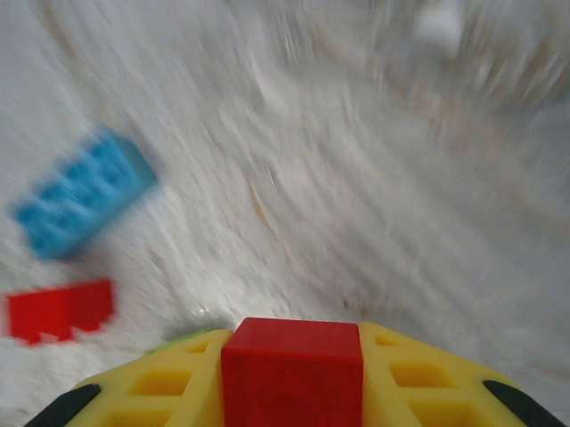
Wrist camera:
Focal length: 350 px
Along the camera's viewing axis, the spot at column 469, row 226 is 5 in out.
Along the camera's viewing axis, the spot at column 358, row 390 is 3 in out.
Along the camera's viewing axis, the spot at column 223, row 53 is 7 in out.
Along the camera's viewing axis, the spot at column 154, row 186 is 7 in out.
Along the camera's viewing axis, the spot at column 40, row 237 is 6 in out.
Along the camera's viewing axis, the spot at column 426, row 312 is 5 in out.
